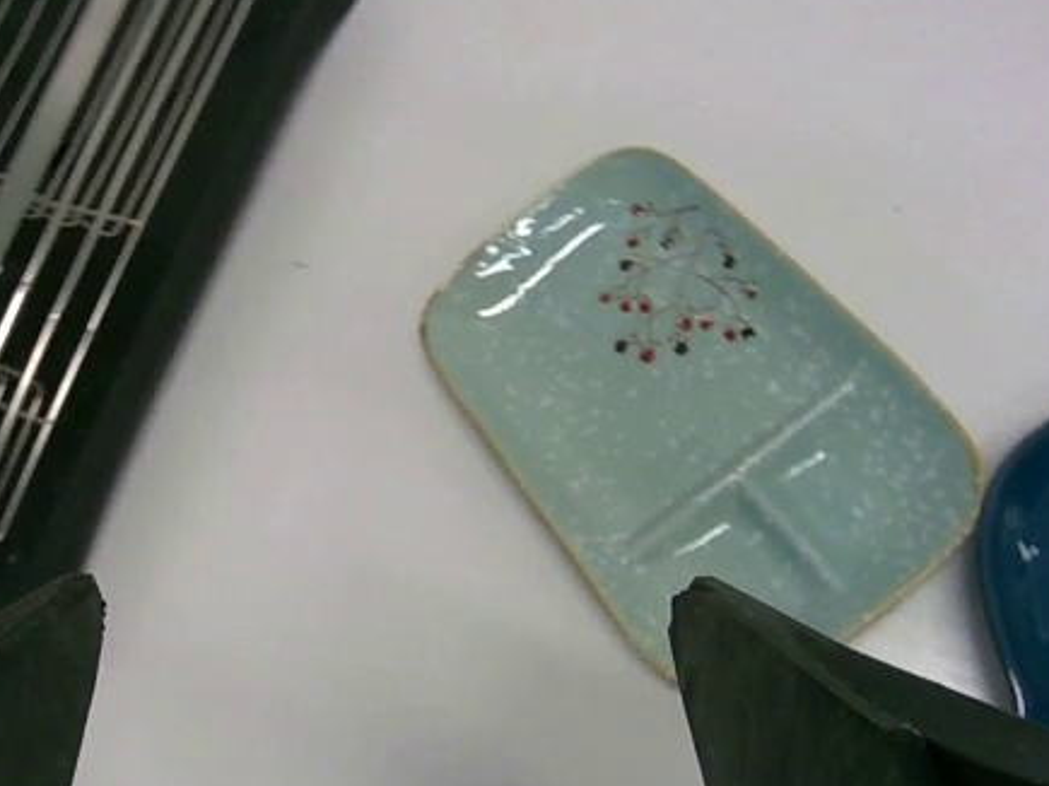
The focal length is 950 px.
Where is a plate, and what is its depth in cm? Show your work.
Position in the image: (700, 418)
Endpoints: (556, 535), (833, 302)
Size in the image = √((833 - 556)² + (535 - 302)²) = 362 px
Actual size ≈ 13.8 cm
Distance = focal length × actual size / size in the image = 950 × 13.8 / 362 = 36.2 cm
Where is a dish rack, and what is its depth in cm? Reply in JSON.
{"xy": [196, 25], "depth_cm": 47.1}
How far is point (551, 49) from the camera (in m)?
0.465
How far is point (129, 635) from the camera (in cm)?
46.4
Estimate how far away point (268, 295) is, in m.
0.492
